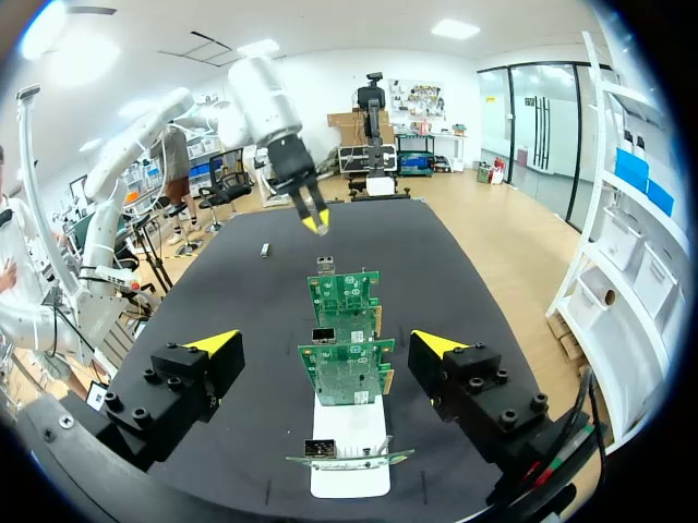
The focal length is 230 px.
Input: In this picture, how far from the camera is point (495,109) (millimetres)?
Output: It's about 2842mm away.
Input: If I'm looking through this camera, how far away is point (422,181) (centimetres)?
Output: I'd say 328.6cm.
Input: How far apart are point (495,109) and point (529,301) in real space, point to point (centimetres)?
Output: Roughly 384.3cm.
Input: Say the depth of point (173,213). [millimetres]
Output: Approximately 2047mm.
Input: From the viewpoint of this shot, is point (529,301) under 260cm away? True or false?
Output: True
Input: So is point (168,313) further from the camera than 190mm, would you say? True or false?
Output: True
